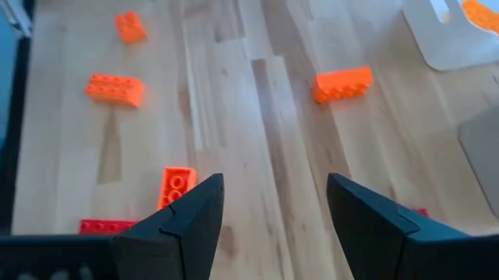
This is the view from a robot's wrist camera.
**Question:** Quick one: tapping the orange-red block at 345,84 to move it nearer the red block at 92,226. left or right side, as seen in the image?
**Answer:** Right.

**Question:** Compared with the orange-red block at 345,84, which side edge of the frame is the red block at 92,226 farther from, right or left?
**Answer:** Right.

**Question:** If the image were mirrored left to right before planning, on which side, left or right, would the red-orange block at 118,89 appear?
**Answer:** Right.

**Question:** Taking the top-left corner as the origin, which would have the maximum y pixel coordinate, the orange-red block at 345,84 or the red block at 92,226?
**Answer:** The red block.

